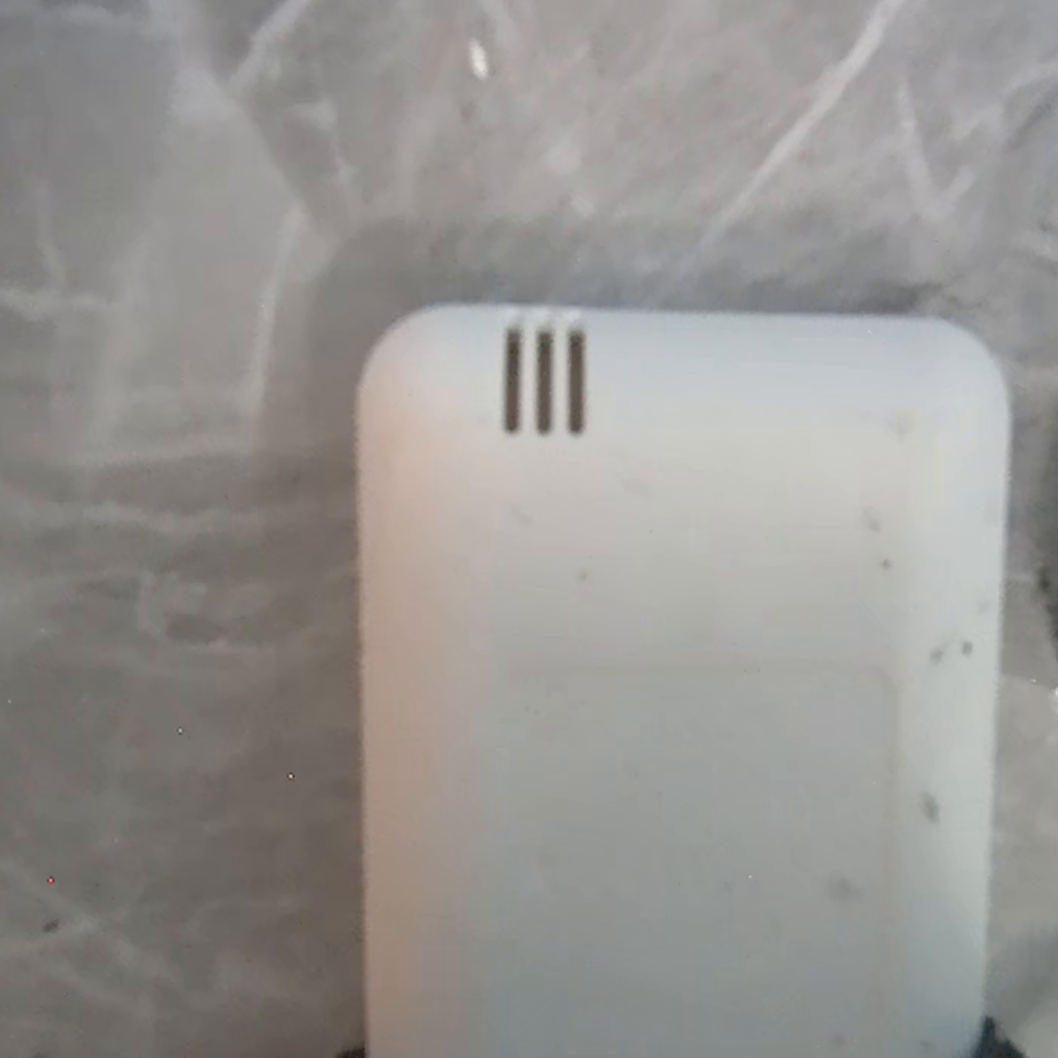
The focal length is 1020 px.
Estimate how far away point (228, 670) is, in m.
0.09
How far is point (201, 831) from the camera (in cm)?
9.3
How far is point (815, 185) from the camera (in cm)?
9.7
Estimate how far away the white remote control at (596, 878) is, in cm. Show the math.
True size ~ 5.1 cm
Endpoints: (363, 878), (988, 878)
Size in pixels = 988 - 363 = 625 px
Depth = focal length * true size / size in pixels = 1020 * 5.1 / 625 = 8.3 cm
